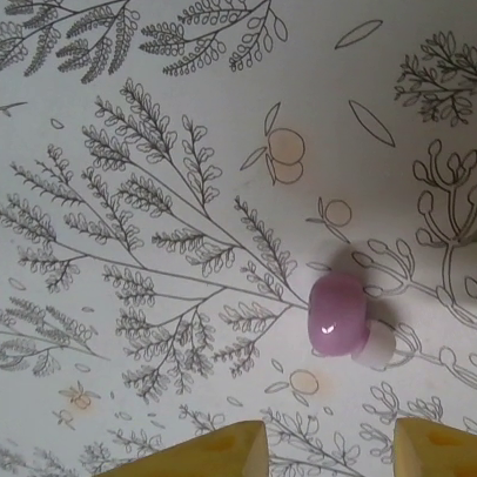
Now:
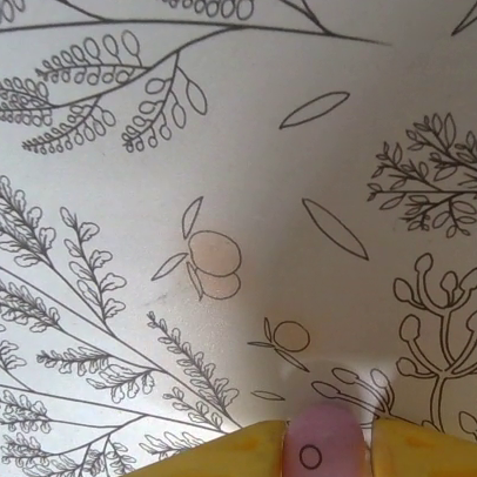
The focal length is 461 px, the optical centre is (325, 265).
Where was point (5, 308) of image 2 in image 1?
[134, 198]
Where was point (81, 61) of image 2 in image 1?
[207, 8]
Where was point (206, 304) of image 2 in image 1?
[277, 188]
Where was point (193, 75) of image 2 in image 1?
[279, 14]
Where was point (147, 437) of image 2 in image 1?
[225, 308]
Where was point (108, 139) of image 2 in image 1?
[220, 62]
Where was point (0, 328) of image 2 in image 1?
[129, 214]
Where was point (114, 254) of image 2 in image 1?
[215, 150]
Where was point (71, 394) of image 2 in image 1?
[172, 270]
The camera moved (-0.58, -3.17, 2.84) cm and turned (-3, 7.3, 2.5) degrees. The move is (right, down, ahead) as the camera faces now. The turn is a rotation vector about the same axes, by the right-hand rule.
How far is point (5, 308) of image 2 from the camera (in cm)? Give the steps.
Match in image 1: (134, 198)
Lens distortion: too large to triangulate
Depth by eye ≈ 9.3 cm
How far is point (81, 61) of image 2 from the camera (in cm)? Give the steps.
Match in image 1: (207, 8)
Lens distortion: small
Without the rotation = (207, 8) rotated by (3, -7.3, -2.5) degrees = (124, -30)
Shift in y = -30 - 61 = -91 px
Pixels from centre = -30 - 265 = -295 px
Depth = (focal length × move down - pixels from centre × move ahead) / shift = (461 × (-3.17) - (-295) × 2.84) / (-91) = (-1461.37 - (-837.8)) / (-91) = -623.57 / (-91) = 6.9 cm
